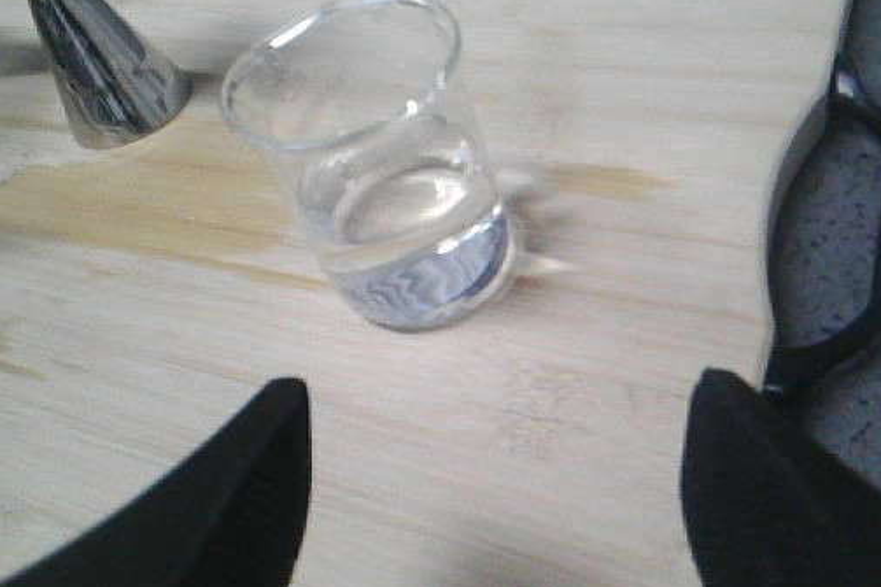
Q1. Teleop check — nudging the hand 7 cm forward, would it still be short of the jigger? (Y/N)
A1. Y

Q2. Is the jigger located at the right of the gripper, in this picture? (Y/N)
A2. N

